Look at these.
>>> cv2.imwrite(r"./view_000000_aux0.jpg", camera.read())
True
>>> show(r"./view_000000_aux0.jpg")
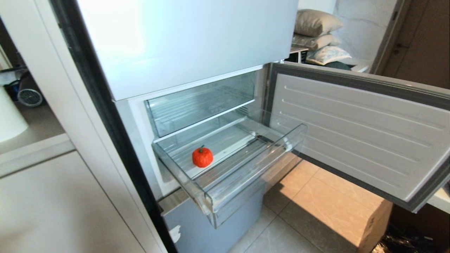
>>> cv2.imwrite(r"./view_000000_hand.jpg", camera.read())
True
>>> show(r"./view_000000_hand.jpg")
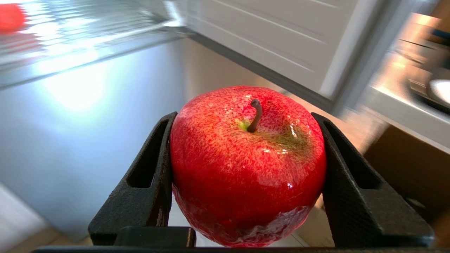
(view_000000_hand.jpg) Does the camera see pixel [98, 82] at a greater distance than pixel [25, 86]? Yes.
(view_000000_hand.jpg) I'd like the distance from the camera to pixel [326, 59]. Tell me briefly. Estimated at 0.383 m.
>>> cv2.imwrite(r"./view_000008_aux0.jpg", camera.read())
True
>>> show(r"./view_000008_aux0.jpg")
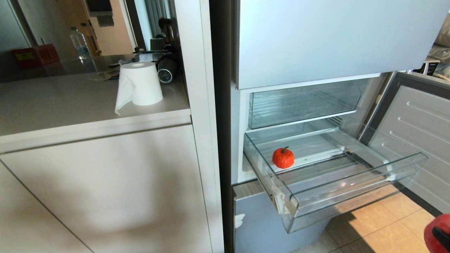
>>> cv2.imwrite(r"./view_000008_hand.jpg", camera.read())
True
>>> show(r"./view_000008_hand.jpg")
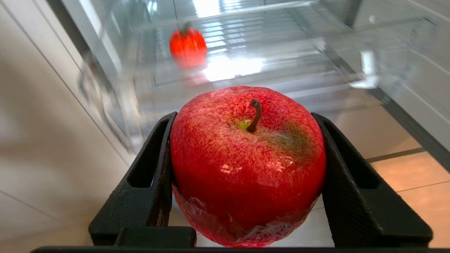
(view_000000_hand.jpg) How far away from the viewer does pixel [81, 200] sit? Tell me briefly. 0.828 m from the camera.
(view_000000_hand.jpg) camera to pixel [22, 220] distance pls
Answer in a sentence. That's 0.812 m.
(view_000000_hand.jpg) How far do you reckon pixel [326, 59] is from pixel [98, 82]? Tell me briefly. Just about 0.586 m.
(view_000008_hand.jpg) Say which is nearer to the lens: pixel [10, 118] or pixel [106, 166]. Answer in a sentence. Pixel [10, 118] is in front.
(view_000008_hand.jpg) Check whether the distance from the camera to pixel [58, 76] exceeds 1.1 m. No.
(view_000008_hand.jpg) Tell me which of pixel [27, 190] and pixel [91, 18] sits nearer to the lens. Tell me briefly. Pixel [91, 18], I think.
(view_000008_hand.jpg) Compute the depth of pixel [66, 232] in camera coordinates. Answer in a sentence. Its depth is about 1.148 m.
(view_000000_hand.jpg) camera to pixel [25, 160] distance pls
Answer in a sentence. The depth is 0.624 m.
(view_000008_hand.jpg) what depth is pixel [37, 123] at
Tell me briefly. 0.593 m from the camera.
